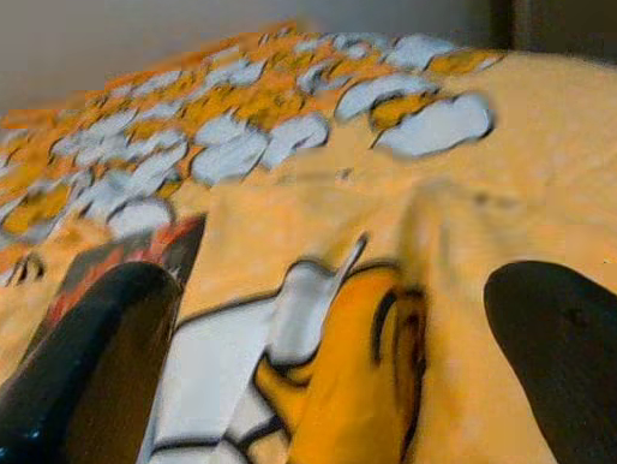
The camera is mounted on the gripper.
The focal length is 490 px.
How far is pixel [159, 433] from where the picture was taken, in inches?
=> 9.6 in
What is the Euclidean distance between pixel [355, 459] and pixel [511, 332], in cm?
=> 10.5 cm
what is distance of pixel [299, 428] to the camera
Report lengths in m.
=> 0.190 m
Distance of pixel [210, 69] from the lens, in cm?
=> 103.0 cm
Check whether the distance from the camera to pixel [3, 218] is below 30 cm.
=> no
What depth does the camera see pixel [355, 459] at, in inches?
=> 7.0 in
